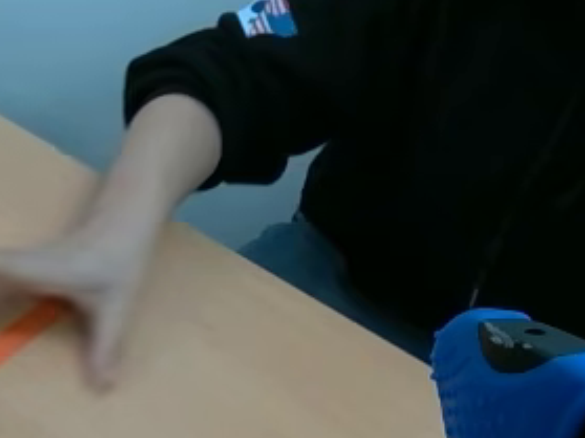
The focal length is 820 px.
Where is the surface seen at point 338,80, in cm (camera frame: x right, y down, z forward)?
(3.8, -11.9, 74.7)

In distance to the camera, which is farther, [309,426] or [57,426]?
[309,426]

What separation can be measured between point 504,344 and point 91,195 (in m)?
0.623

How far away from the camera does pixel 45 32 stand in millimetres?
1122

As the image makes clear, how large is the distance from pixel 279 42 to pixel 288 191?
45.7 centimetres

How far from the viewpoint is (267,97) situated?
744 millimetres

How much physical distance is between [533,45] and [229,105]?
248mm

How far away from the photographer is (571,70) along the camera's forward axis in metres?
0.686

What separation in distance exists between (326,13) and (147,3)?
0.431m

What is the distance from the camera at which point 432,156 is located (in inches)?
30.05

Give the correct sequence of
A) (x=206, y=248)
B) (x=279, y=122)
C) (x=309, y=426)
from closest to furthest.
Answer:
(x=309, y=426), (x=206, y=248), (x=279, y=122)

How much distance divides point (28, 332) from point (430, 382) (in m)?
0.313

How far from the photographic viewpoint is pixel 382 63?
749 millimetres

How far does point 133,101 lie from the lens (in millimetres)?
708

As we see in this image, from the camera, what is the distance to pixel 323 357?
635 millimetres

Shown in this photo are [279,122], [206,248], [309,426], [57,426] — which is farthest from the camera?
[279,122]

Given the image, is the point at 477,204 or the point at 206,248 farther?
the point at 477,204

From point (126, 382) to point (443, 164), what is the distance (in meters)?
0.362

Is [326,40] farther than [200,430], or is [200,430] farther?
[326,40]

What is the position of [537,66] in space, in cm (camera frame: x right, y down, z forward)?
(19.3, -12.0, 69.6)

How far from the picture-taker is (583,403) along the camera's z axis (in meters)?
0.092

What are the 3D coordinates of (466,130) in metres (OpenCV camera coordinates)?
(0.147, -0.074, 0.738)

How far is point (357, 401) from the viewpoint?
608mm
